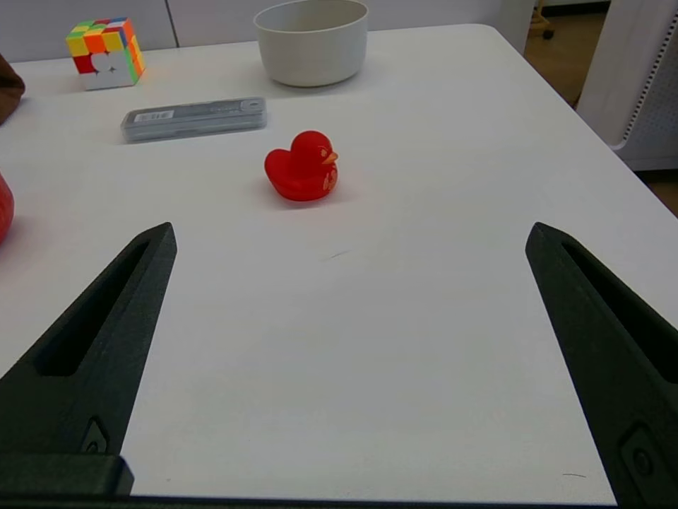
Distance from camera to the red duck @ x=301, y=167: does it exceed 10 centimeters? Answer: yep
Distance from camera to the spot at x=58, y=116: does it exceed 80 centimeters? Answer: nope
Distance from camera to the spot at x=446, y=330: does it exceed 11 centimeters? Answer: yep
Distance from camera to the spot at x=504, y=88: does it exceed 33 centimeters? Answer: yep
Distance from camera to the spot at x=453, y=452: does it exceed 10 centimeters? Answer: yep
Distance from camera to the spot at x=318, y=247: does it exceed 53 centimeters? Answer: nope
